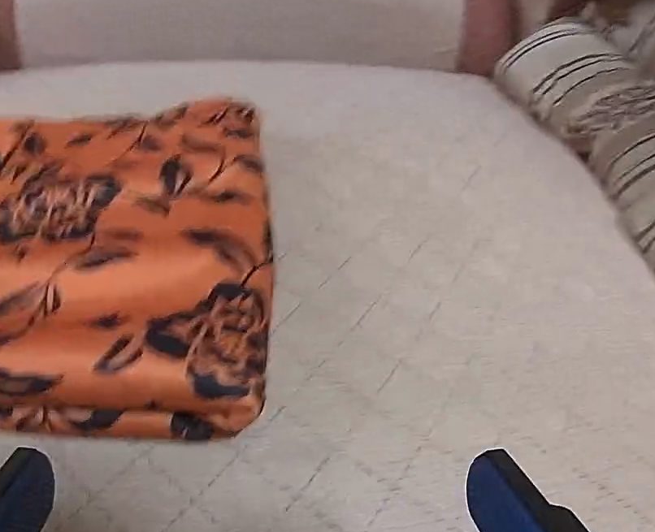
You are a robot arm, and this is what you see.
camera distance difference the point at 135,36 vs the point at 403,221	7.3 inches
depth to the point at 635,166	17.7 inches
the point at 496,260 depth value	15.3 inches
more remote of the point at 410,454 and the point at 367,133	The point at 367,133
camera depth of the point at 431,152	19.5 inches
the point at 431,152 ↔ the point at 410,454 distance	12.9 inches
the point at 135,36 / the point at 635,166 distance	24.7 inches
dist the point at 403,221 to the point at 496,260	3.2 inches
